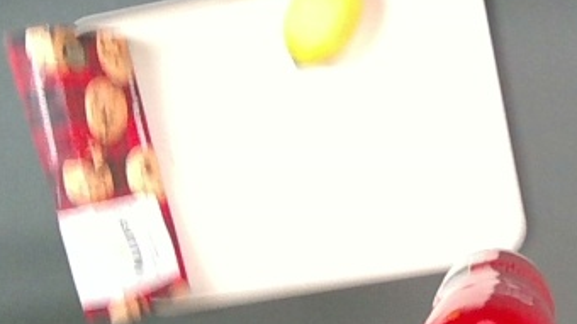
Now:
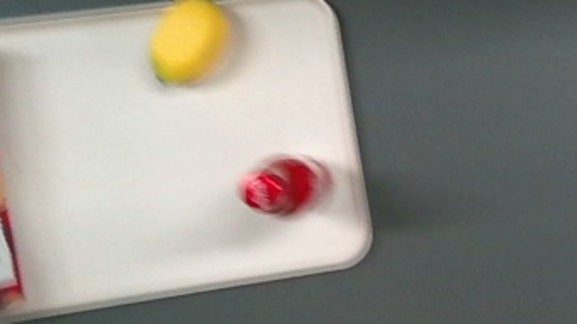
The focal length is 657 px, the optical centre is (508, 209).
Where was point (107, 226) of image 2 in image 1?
[258, 216]
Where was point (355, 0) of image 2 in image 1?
out of view
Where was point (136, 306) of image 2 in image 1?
[291, 296]
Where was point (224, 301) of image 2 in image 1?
[376, 291]
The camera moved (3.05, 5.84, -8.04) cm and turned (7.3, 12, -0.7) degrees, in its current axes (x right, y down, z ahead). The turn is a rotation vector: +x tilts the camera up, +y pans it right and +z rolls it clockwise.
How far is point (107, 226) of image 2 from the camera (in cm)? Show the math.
In image 1: (258, 216)
Lens distortion: small
With the camera's turn undone = (258, 216) rotated by (-7.3, -12, 0.7) degrees = (80, 302)
Parallax in y = 302 − 226 = 76 px
Pixels from centre = 302 − 209 = 93 px
Depth = (focal length × move down − pixels from centre × move ahead) / parallax = (657 × 5.84 − 93 × (-8.04)) / 76 = (3836.88 − (-747.72)) / 76 = 4584.6 / 76 = 60.3 cm
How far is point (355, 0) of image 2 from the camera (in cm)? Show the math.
In image 1: out of view, so can't triangulate
Depth by eye ≈ 63.0 cm
